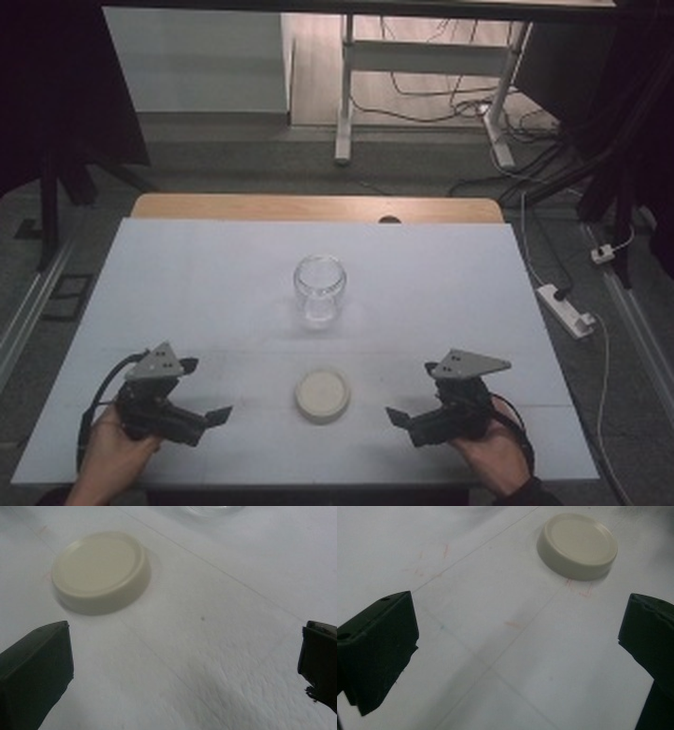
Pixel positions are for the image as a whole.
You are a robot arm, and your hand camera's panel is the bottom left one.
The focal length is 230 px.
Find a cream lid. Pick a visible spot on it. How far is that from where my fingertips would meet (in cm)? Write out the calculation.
Where the fingertips would meet: pixel (182, 628), depth ≈ 11.2 cm
Cream lid: pixel (99, 572), depth ≈ 19.0 cm
Ahead = object depth − fingertip depth = 19.0 − 11.2 = 7.8 cm
Right of the fingertips ≈ -6.2 cm
Down from the fingertips ≈ -4.2 cm
Straight-line distance = √(ahead² + right² + down²) = √(7.8² + (-6.2)² + (-4.2)²) = 10.8 cm
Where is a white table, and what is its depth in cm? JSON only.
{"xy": [236, 646], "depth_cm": 16.1}
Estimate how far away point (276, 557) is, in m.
0.203
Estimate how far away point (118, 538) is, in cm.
21.0
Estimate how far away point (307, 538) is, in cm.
21.2
